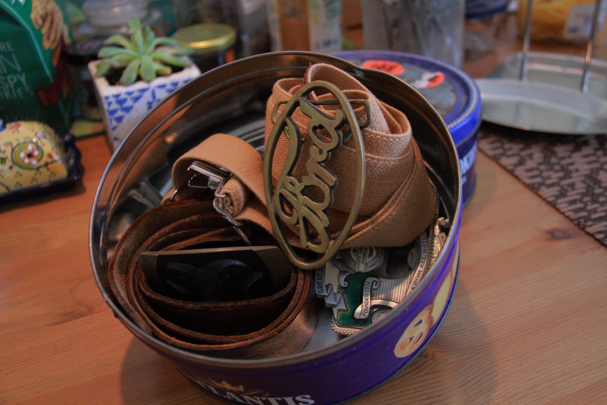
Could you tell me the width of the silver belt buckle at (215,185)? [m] 0.036 m
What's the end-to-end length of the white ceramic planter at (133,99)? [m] 0.078 m
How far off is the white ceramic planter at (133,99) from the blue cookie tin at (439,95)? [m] 0.220 m
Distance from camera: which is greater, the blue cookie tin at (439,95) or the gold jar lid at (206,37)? The gold jar lid
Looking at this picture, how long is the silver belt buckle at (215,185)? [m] 0.055 m
